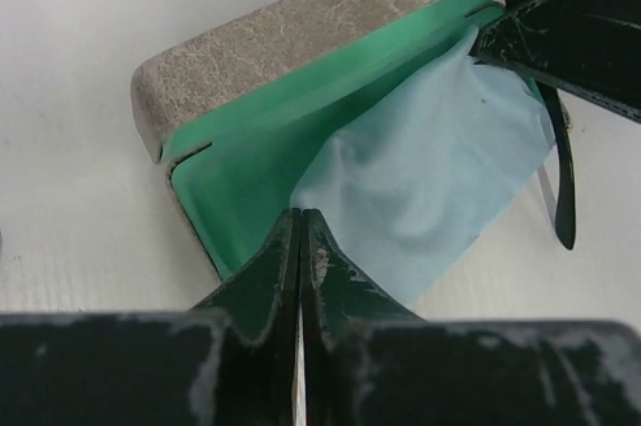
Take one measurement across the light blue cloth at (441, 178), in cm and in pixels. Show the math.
Actual size ≈ 6.1 cm
Opposite edges: (374, 108), (486, 225)
Apparent size = sqrt((486 - 374)^2 + (225 - 108)^2) = 162 px
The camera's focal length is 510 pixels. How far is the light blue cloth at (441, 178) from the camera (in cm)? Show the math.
Depth = focal length * actual size / apparent size = 510 * 6.1 / 162 = 19.2 cm
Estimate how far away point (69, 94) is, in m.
0.179
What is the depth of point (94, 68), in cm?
18.3
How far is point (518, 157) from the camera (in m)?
0.191
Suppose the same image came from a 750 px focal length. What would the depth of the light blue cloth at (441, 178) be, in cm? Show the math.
Depth = focal length * actual size / apparent size = 750 * 6.1 / 162 = 28.2 cm
